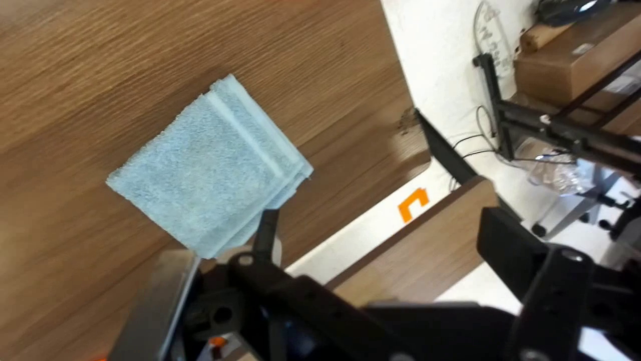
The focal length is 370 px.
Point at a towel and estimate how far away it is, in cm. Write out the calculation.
Pixel: (200, 170)
Edges: (158, 225), (274, 123)
Span in pixels = sqrt((274 - 158)^2 + (225 - 123)^2) = 154 px
Physical span ≈ 18.2 cm
Depth = focal length * physical span / span in pixels = 370 * 18.2 / 154 = 43.7 cm
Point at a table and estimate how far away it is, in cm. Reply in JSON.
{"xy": [65, 96], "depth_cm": 35.6}
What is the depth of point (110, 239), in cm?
43.1
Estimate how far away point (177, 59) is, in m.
0.380
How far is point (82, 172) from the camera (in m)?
0.390
